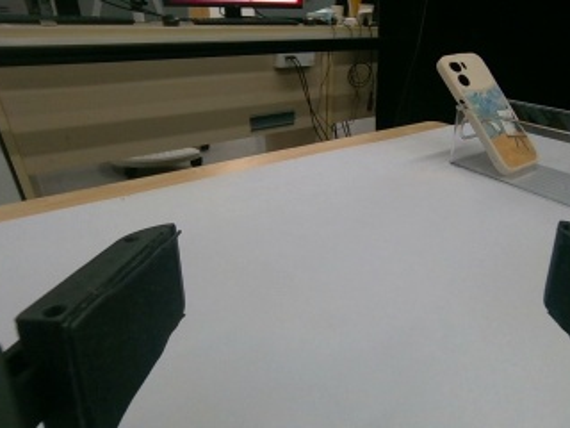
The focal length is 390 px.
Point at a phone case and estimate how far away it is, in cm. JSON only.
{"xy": [462, 68], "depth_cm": 48.8}
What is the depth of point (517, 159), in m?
0.458
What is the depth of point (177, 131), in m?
1.437
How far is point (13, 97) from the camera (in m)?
1.120
